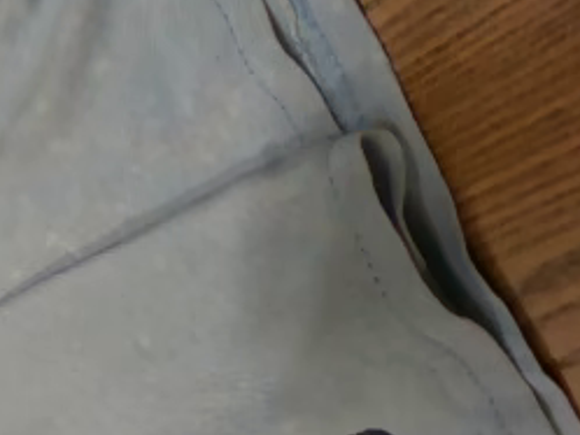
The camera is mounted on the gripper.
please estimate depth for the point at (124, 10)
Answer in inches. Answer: About 7 in.
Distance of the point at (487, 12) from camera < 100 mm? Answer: No.
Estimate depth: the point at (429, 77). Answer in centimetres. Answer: About 16 cm.
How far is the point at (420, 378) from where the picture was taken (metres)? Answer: About 0.19 m.
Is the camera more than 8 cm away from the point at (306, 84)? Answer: Yes.
